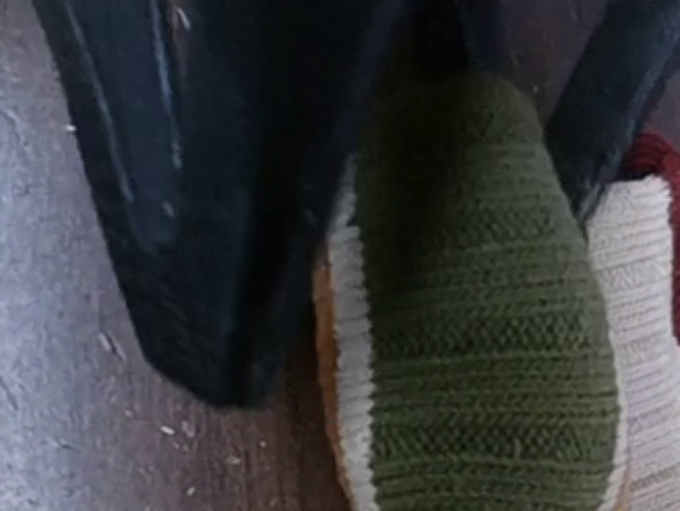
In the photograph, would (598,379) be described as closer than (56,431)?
Yes

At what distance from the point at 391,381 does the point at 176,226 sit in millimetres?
34

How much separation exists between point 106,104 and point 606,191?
0.078 metres

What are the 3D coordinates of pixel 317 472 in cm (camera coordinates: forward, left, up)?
(10.8, 0.4, -3.4)

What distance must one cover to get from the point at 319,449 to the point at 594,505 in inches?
1.76

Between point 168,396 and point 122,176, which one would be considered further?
point 168,396

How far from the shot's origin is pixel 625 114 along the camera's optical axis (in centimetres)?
9.1

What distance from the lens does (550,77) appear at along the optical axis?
136 millimetres

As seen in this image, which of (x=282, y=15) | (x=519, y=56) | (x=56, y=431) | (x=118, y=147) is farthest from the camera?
(x=519, y=56)

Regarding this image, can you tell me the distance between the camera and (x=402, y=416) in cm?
8.0

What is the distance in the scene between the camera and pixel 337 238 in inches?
3.55

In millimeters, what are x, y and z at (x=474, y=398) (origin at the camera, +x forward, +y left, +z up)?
(77, -15, -16)

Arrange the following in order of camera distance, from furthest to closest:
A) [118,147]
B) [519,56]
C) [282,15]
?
[519,56] → [118,147] → [282,15]

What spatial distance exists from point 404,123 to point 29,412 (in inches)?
2.85

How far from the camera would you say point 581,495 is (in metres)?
0.078

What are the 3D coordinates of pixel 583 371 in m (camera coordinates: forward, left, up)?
(0.079, -0.029, -0.014)

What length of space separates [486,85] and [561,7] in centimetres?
7.0

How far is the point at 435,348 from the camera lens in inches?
3.15

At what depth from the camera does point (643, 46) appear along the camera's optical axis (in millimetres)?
88

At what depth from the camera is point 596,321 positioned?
0.271ft

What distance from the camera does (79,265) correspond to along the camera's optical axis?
0.361 ft

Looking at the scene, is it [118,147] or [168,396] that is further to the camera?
[168,396]

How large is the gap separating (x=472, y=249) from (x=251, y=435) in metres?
0.049
